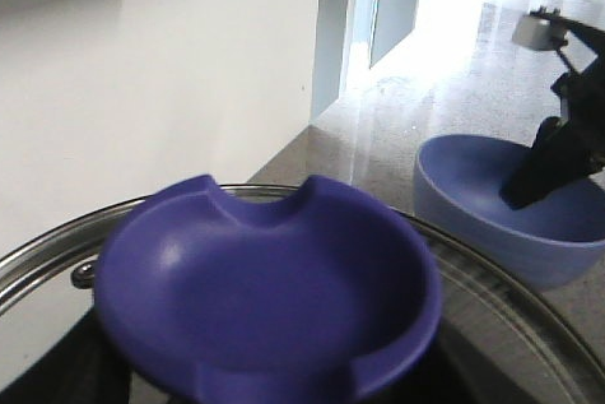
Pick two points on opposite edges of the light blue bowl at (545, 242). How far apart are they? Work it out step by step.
Physical span ≈ 16.4 cm
Edges: (421, 147), (599, 257)
Span in the image = √((599 − 421)² + (257 − 147)²) = 209 px
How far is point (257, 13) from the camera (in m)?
0.660
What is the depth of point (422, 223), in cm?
18.4
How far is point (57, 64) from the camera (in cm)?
41.0
